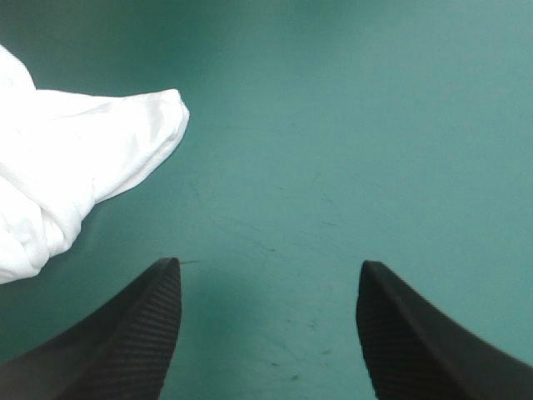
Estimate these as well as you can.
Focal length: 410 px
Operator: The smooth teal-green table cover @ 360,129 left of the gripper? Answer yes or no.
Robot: No
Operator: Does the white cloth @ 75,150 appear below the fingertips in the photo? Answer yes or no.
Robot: No.
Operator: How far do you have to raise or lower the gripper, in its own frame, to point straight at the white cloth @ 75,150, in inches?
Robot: The gripper should go 1.0 in down.
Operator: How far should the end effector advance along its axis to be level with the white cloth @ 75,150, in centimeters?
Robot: Approx. 23.1 cm.
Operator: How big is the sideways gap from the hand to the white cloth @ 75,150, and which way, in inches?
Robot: It comes to 6.4 in to the left.
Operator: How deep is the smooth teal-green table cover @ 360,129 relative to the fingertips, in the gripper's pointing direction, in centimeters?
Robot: Looks like 29.1 cm.
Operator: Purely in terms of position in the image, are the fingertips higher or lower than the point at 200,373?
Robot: In the image, the fingertips appear higher than the point at 200,373.
